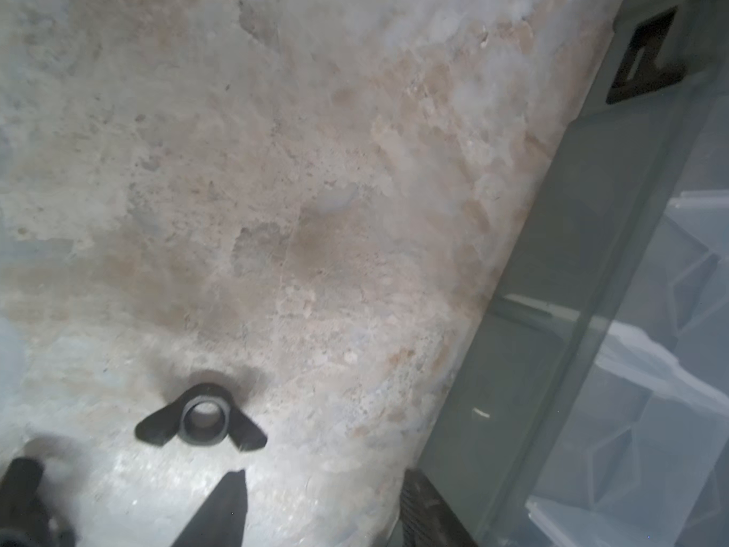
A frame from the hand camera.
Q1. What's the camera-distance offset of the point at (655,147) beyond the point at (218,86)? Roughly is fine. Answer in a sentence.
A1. The extra depth of the point at (655,147) over the point at (218,86) is 2 centimeters.

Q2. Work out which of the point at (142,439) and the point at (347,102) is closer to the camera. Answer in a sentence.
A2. In the comparison between the point at (142,439) and the point at (347,102), the closer to the camera is the point at (142,439).

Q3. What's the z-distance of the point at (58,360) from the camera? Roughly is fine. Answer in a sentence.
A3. Measured from the camera, the point at (58,360) is 10 centimeters away.

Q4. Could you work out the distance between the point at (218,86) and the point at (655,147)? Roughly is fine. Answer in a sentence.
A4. The distance from the point at (218,86) to the point at (655,147) is 14 centimeters.

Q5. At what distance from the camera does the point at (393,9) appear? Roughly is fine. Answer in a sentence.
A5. The photo places the point at (393,9) at a depth of 12 centimeters.

